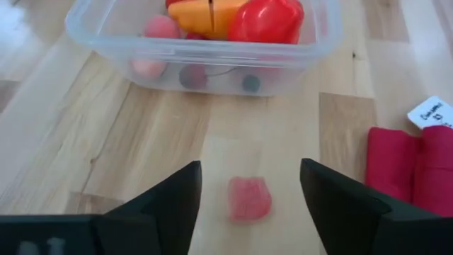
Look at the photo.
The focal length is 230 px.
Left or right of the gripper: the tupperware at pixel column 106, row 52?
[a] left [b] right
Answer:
[a] left
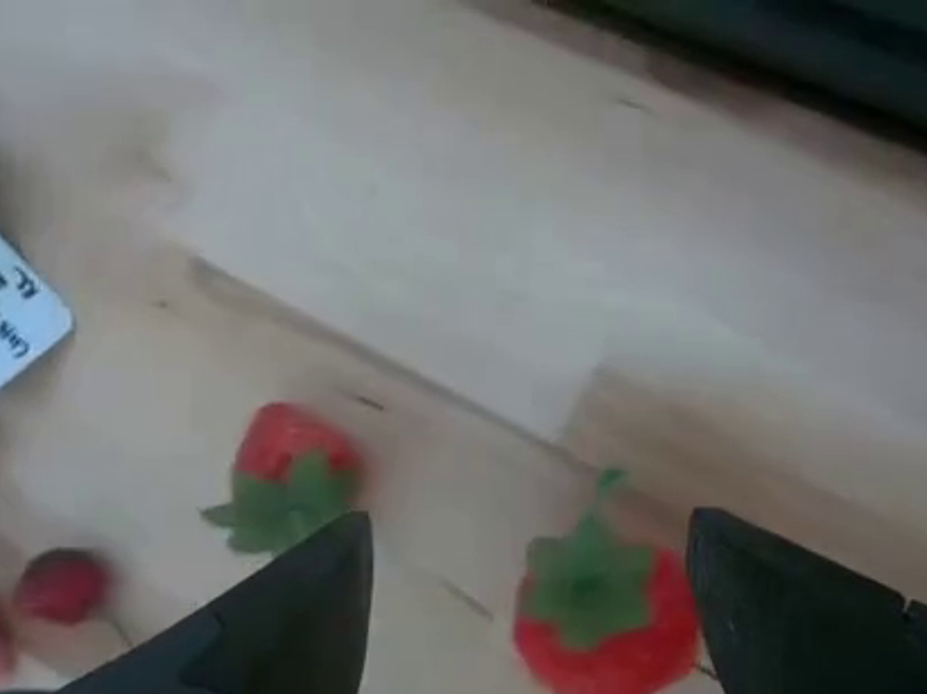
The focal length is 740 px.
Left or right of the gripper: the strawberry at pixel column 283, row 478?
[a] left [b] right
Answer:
[a] left
